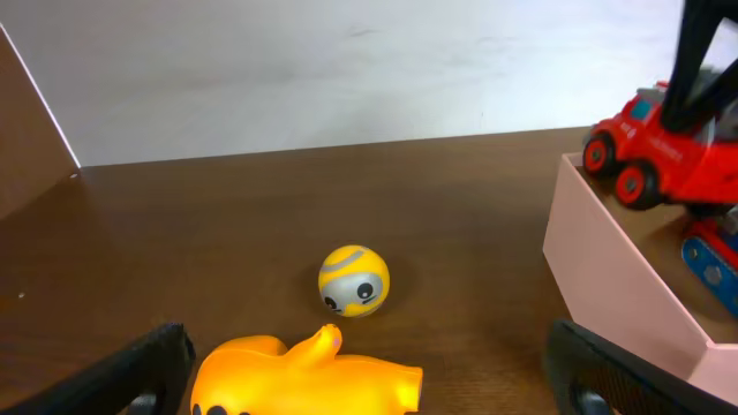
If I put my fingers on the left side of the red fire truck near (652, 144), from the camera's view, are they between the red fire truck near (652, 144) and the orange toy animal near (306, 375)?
Yes.

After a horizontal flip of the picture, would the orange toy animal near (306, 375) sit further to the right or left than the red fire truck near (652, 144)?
Right.

